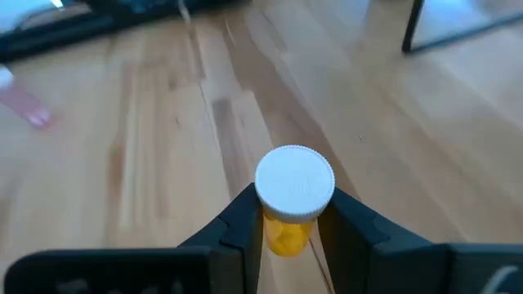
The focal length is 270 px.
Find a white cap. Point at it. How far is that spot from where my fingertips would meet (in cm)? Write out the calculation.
Where the fingertips would meet: pixel (292, 192), depth ~ 10.9 cm
White cap: pixel (295, 174), depth ~ 8.6 cm
Forward = object depth - fingertip depth = 8.6 - 10.9 = -2.3 cm
Right of the fingertips ~ -0.1 cm
Down from the fingertips ~ -1.0 cm
Total distance = sqrt(forward**2 + right**2 + down**2) = sqrt((-2.3)**2 + (-0.1)**2 + (-1.0)**2) = 2.5 cm
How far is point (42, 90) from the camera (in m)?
0.331
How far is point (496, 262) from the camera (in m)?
0.036
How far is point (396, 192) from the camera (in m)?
0.182
